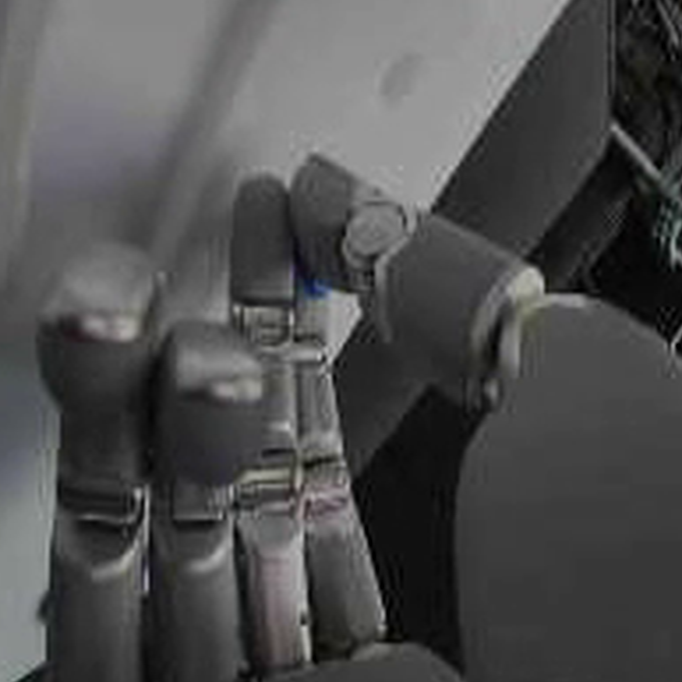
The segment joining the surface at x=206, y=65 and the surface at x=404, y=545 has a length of 143.7 centimetres.
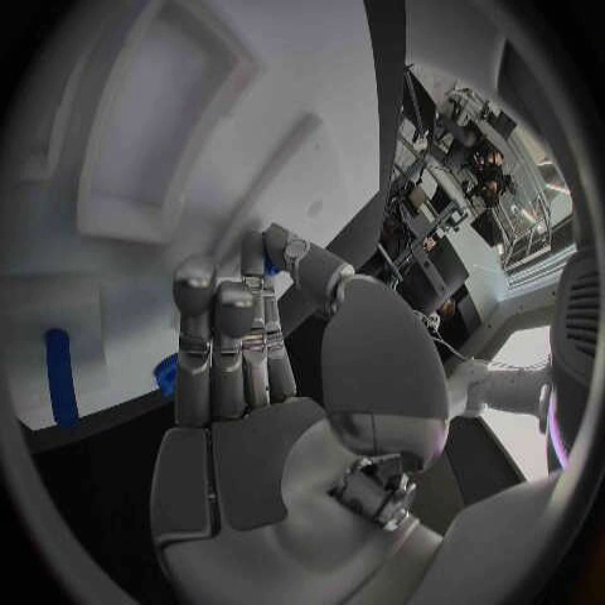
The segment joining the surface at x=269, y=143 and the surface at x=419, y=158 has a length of 137.0 centimetres.
